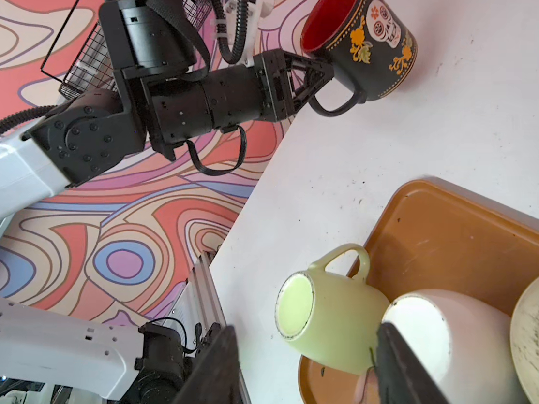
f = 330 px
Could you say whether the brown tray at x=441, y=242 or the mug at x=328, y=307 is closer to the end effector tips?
The mug.
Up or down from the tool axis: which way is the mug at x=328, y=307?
Down.
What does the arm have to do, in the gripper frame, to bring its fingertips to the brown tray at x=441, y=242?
Right by 13.9 cm, then down by 13.6 cm, then forward by 20.2 cm.
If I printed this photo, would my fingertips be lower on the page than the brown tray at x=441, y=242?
Yes.
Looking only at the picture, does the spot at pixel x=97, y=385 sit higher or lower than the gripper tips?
Lower.
